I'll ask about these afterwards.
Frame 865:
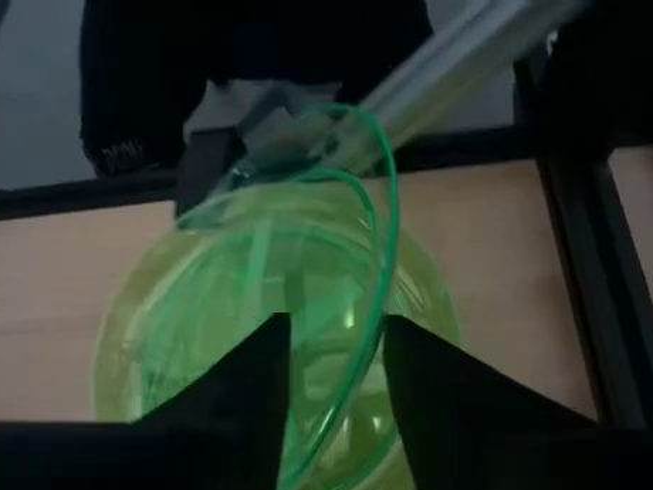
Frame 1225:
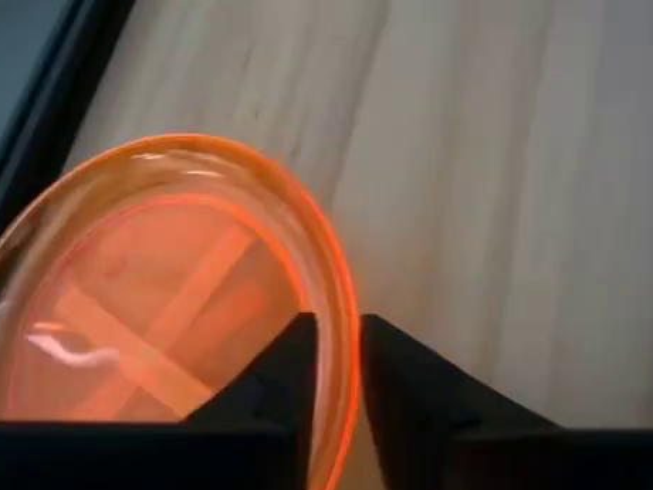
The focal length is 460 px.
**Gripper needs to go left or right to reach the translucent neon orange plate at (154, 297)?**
Left.

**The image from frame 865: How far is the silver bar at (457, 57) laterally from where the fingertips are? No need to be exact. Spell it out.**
Right four centimetres.

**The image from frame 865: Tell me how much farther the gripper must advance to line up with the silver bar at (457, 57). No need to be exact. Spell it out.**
Seven centimetres.

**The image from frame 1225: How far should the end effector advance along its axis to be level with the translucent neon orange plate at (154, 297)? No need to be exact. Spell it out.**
Four centimetres.

